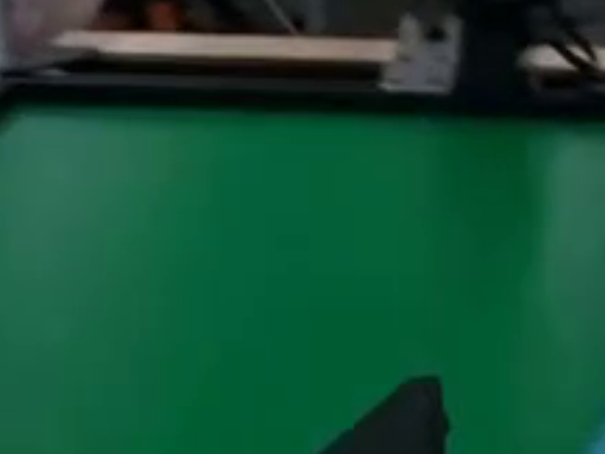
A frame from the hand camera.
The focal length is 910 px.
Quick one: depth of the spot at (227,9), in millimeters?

The depth is 2925 mm.

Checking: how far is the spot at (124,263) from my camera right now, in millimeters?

Somewhere near 528 mm.

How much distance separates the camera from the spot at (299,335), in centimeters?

Around 45.2 cm.

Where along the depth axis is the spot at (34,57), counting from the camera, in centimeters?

Roughly 79.9 cm.

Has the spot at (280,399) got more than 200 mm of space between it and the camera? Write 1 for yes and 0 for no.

1

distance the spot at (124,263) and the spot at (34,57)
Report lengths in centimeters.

Approximately 33.5 cm.

